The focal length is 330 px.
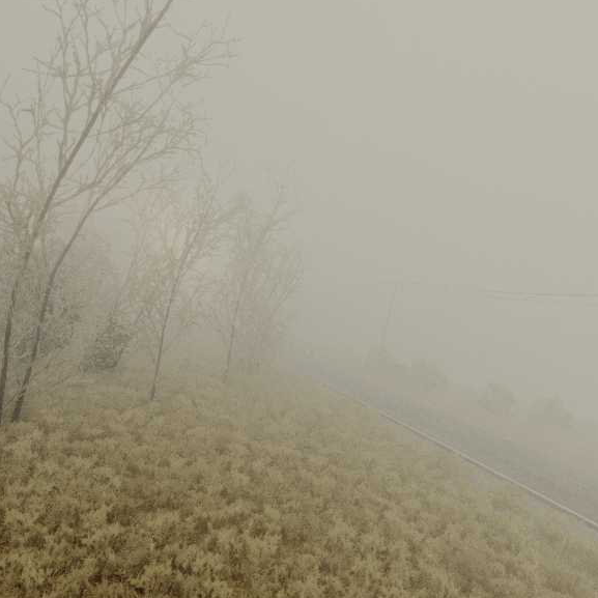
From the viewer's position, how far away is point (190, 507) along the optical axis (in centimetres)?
721

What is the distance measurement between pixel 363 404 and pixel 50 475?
1787 cm

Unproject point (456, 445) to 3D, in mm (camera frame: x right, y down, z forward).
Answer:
(7863, 7377, 16407)

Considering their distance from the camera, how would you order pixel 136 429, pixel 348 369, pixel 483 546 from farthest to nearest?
1. pixel 348 369
2. pixel 136 429
3. pixel 483 546

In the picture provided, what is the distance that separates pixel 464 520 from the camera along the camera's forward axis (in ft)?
30.0

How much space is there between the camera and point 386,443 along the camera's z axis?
14.2 meters

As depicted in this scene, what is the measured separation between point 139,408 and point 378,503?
910 centimetres

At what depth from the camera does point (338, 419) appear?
16756mm

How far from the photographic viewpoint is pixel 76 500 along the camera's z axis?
20.2 feet

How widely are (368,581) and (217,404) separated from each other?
1051 cm

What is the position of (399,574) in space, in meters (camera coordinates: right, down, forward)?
(2.04, 5.62, 6.56)

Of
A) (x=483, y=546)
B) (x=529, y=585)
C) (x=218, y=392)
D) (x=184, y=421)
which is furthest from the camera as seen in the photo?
(x=218, y=392)

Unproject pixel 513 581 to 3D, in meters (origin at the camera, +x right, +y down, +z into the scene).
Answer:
(4.36, 5.78, 6.59)

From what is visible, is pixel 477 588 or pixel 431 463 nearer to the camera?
pixel 477 588

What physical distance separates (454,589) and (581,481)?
1308cm

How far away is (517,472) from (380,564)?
427 inches

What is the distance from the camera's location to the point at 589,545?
855 cm

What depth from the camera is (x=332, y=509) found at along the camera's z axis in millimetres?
8044

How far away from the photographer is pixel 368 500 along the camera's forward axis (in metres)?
9.55

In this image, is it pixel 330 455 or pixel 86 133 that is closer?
pixel 86 133

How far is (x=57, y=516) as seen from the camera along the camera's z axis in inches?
244

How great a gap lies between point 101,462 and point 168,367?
12.0 m

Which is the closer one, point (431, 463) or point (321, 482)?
point (321, 482)
